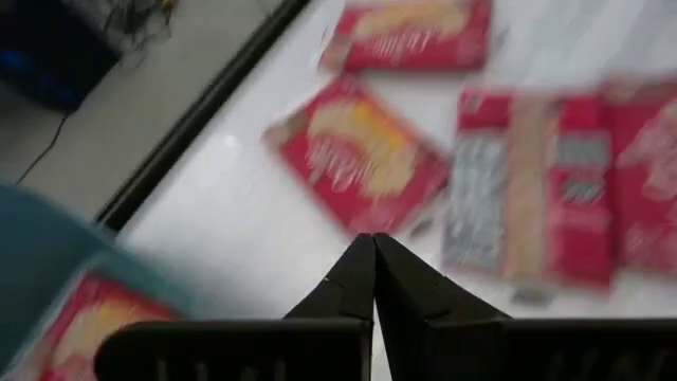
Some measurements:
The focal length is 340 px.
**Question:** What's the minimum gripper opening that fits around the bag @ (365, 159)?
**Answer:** 9.6cm

